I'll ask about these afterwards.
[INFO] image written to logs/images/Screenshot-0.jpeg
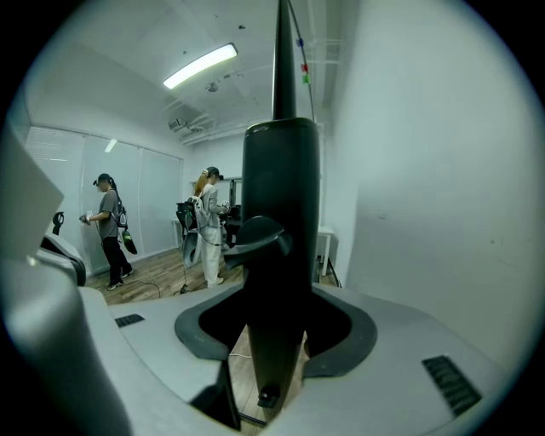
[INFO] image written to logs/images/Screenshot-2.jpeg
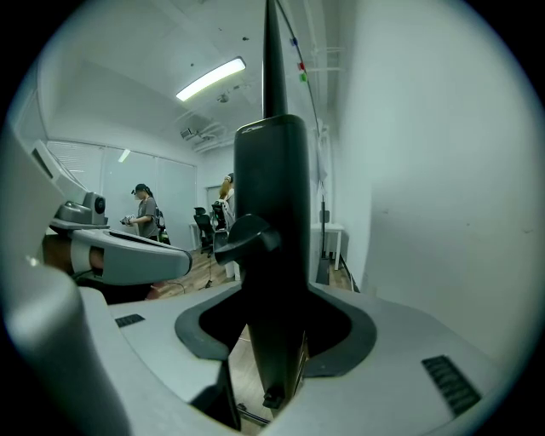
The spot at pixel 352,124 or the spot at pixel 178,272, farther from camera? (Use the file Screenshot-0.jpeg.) spot at pixel 178,272
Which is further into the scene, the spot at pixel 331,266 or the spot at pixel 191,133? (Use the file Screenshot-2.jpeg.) spot at pixel 191,133
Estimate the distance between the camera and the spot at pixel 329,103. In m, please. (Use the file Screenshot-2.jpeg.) 2.38
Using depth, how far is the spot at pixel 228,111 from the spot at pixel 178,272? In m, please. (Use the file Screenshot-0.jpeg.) 3.75
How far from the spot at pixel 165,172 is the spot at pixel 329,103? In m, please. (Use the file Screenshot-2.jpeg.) 4.32
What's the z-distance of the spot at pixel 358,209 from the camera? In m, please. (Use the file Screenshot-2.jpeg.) 1.57
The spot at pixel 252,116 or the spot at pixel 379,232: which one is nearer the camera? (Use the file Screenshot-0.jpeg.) spot at pixel 379,232
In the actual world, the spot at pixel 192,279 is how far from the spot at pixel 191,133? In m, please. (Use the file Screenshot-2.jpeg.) 3.52
